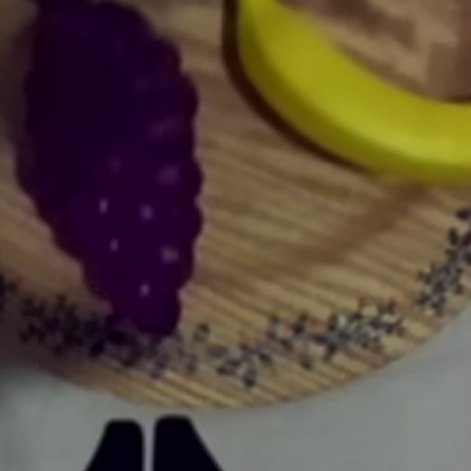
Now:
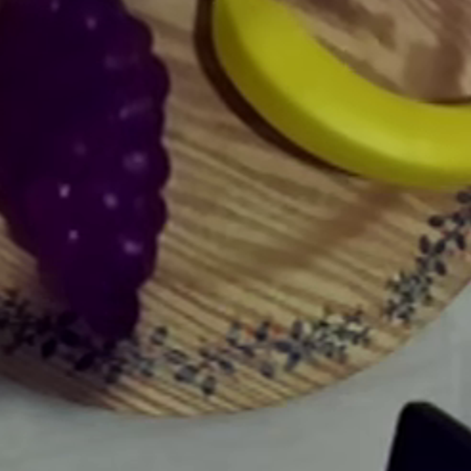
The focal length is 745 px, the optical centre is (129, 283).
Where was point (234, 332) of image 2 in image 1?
[272, 326]
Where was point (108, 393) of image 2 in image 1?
[154, 388]
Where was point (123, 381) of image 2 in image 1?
[168, 377]
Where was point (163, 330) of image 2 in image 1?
[205, 327]
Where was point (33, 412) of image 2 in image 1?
[84, 409]
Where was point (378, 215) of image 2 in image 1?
[406, 210]
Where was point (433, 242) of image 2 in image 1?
[462, 234]
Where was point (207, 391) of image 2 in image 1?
[249, 383]
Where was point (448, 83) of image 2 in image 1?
[470, 80]
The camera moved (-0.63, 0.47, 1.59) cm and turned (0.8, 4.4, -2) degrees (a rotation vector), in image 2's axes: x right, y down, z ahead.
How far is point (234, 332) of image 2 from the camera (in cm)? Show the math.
Match in image 1: (272, 326)
Lens distortion: small
Corrected for the turn = (272, 326) rotated by (-0.8, -4.4, 2) degrees = (212, 340)
Disparity in x = 212 - 234 = -22 px
Pixels from centre = 212 - 129 = 83 px
Depth = (focal length * move right - pixels from centre * move ahead) / disparity = (745 * (-0.63) - 83 * 1.59) / (-22) = (-469.35 - 131.97) / (-22) = -601.32 / (-22) = 27.3 cm
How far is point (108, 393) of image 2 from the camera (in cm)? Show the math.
Match in image 1: (154, 388)
Lens distortion: small
Corrected for the turn = (154, 388) rotated by (-0.8, -4.4, 2) degrees = (93, 399)
Disparity in x = 93 - 108 = -15 px
Pixels from centre = 93 - 129 = -36 px
Depth = (focal length * move right - pixels from centre * move ahead) / disparity = (745 * (-0.63) - (-36) * 1.59) / (-15) = (-469.35 - (-57.24)) / (-15) = -412.11 / (-15) = 27.5 cm
